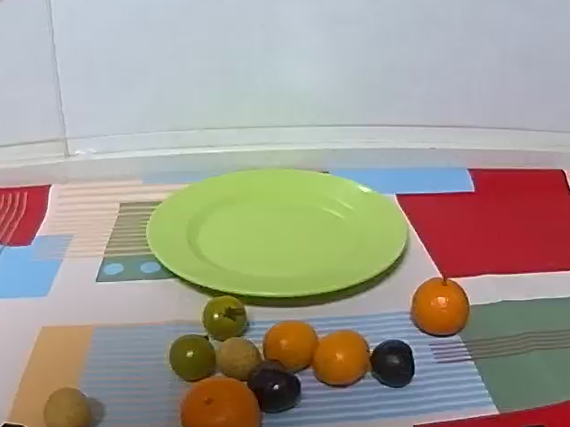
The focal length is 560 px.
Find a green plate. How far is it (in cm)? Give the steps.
Position in the image: (272, 231)
Edge pixels: (147, 233), (407, 233)
Span in the image = 407 − 147 = 260 px
Physical span ≈ 21.6 cm
Distance from the camera = focal length × physical span / span in the image = 560 × 21.6 / 260 = 46.5 cm
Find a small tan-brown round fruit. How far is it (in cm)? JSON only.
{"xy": [67, 409], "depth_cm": 28.5}
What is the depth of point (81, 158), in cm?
54.7
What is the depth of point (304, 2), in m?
0.495
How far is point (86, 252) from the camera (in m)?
0.465
